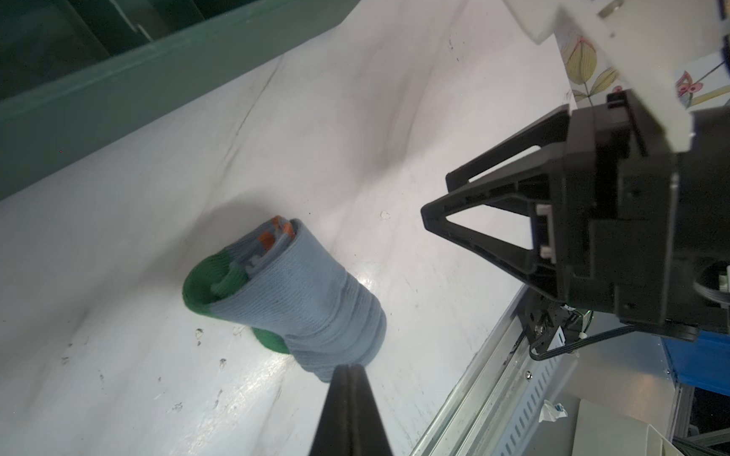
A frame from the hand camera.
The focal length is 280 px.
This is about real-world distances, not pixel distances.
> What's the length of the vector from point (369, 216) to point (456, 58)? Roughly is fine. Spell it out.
twenty-one centimetres
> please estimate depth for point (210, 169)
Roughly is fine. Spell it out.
seventeen centimetres
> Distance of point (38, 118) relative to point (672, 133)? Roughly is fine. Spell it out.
twenty-one centimetres
